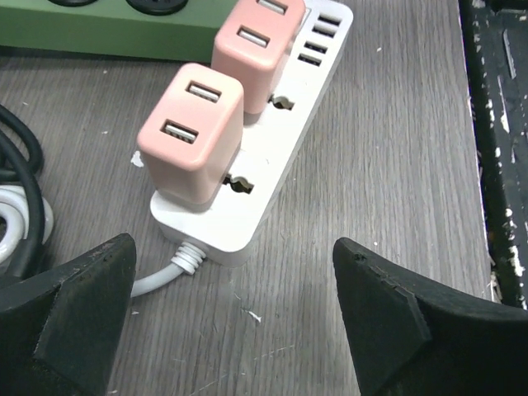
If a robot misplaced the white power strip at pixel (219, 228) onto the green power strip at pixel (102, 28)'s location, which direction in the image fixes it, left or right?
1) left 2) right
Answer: 2
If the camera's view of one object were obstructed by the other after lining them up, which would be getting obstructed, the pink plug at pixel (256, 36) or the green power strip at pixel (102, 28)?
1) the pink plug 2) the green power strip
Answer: 2
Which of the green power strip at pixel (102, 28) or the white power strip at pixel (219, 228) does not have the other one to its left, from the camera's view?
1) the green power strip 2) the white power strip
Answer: 1
